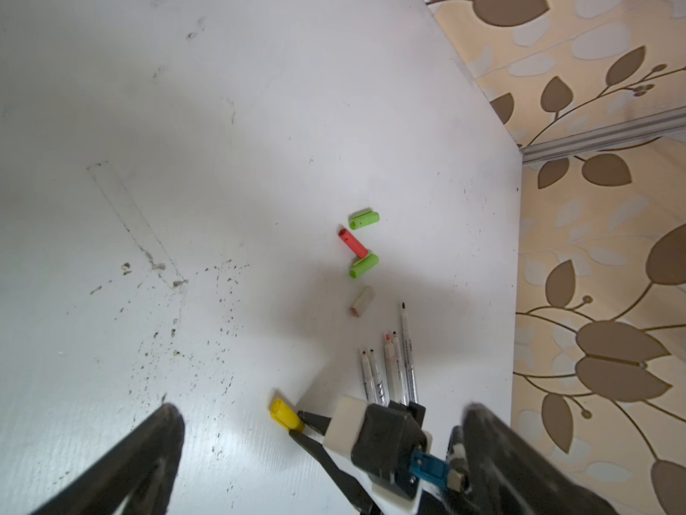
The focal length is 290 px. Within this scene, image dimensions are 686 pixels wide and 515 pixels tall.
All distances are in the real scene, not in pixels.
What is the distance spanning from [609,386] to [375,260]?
0.632m

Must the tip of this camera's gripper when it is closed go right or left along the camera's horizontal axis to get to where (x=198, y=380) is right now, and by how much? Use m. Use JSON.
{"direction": "left", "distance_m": 0.097}

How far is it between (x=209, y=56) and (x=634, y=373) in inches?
33.72

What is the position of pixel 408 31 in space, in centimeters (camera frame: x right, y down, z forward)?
(9.0, -29.3, 40.3)

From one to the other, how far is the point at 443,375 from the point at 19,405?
0.457m

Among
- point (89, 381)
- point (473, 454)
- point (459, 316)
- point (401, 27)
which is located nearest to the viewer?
point (473, 454)

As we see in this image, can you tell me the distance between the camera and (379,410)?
0.547ft

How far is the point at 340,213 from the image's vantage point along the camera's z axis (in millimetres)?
300

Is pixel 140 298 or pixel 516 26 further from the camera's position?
pixel 516 26

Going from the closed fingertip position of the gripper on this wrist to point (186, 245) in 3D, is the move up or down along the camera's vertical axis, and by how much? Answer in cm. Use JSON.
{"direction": "up", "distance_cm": 5.8}

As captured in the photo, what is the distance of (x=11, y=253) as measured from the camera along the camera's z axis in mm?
134

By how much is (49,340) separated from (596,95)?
2.899ft

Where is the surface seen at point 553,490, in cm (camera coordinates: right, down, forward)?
(4.5, 4.7, 6.5)

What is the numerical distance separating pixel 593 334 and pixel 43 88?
35.40 inches

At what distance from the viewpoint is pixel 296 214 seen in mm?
261

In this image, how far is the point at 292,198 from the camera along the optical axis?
0.845 feet

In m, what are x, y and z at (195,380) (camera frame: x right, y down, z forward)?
(-0.105, 0.082, 0.196)

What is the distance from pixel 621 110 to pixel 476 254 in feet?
1.486

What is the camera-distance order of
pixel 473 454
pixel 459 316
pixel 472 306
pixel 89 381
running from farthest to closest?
pixel 472 306 → pixel 459 316 → pixel 89 381 → pixel 473 454

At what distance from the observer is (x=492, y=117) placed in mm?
623

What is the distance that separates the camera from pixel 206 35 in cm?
20.5

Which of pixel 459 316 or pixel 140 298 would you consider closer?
pixel 140 298

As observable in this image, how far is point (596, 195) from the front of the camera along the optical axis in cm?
70.5

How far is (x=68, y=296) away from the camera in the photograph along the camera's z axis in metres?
0.149

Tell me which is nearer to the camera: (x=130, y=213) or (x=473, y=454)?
(x=473, y=454)

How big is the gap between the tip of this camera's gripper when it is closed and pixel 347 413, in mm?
90

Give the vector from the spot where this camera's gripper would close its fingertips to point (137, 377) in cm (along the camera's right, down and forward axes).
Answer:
(-12.3, 2.0, 7.7)
